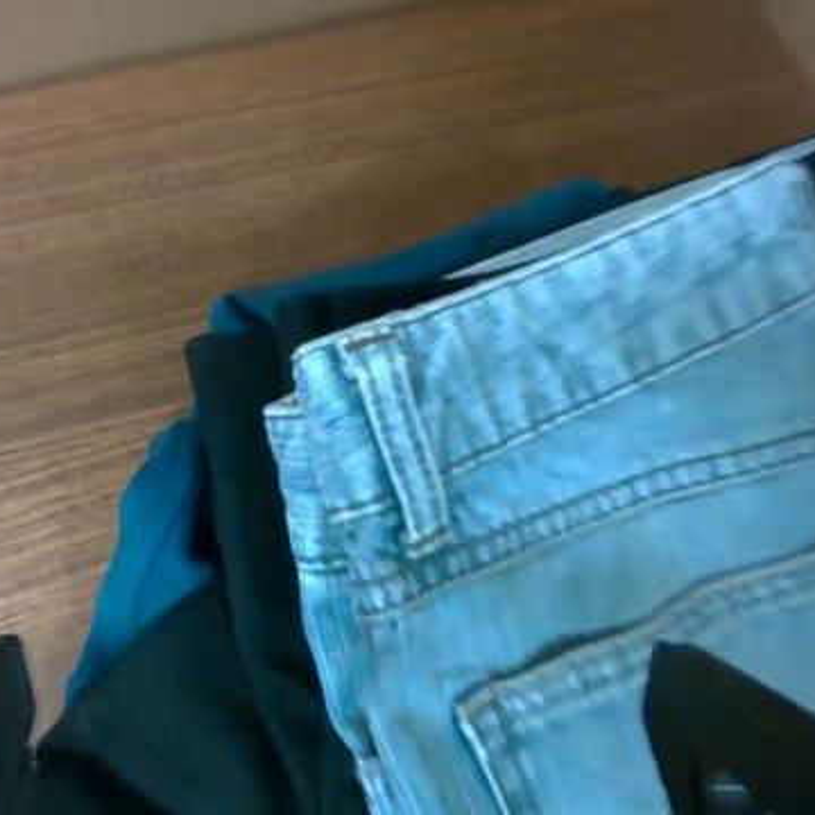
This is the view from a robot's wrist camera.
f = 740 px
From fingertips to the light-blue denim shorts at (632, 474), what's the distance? 11.8cm
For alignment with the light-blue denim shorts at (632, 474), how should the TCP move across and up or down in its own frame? right: 7.0cm, down: 2.3cm
